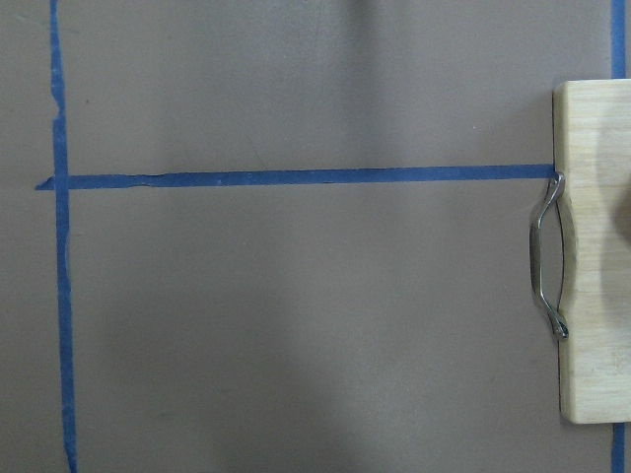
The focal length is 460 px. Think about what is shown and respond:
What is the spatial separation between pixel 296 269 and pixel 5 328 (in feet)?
0.712

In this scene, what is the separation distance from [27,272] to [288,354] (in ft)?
0.653

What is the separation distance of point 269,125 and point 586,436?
32.5 cm

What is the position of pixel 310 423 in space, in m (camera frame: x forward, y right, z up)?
(0.334, -0.005, -0.138)

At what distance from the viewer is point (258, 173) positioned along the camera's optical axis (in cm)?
32.9

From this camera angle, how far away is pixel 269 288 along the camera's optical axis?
0.331 meters

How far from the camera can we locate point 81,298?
1.087 feet

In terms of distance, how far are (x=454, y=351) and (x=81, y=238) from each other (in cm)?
28.3

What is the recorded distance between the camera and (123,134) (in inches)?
12.90

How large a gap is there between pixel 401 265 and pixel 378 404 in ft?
0.339

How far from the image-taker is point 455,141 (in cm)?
32.8

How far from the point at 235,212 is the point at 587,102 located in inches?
10.08

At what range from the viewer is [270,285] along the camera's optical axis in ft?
1.087

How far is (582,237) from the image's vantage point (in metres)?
0.315

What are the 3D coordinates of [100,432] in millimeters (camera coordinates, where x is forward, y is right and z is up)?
(334, -159, -145)

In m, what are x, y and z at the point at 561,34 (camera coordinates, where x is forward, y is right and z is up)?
(0.326, 0.176, 0.144)

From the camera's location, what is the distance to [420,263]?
1.086ft

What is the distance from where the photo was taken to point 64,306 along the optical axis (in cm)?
33.1
